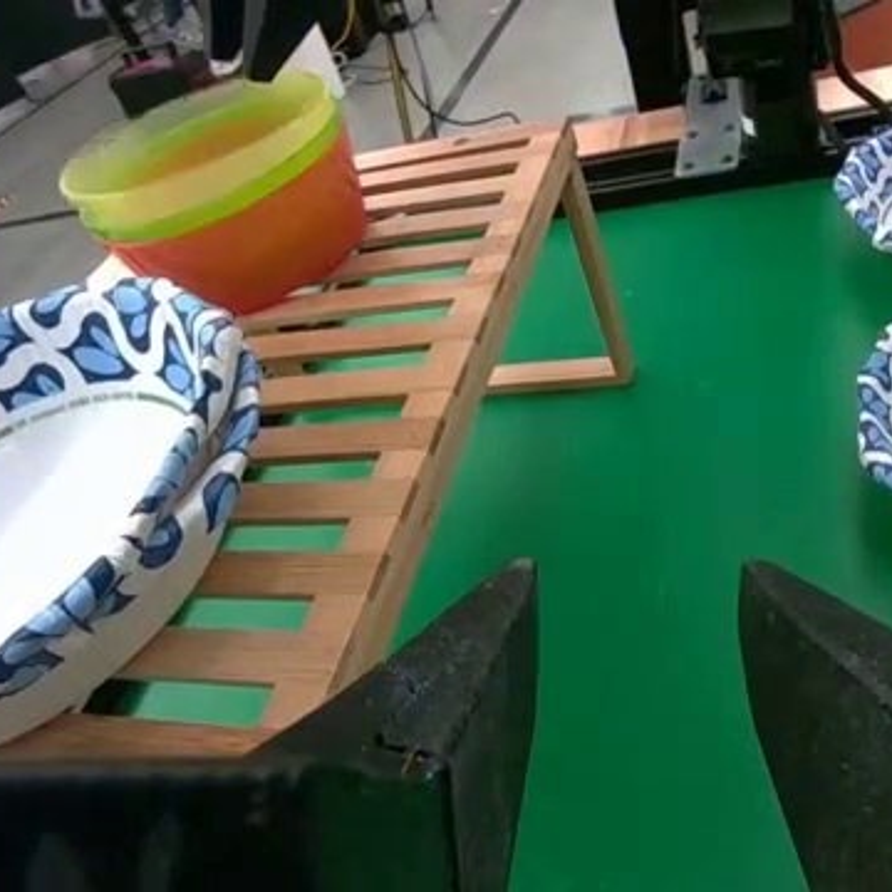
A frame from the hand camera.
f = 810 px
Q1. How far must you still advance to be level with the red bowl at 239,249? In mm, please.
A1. about 231 millimetres

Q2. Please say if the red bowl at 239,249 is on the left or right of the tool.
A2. left

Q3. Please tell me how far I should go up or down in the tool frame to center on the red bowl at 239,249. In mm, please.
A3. 23 millimetres up

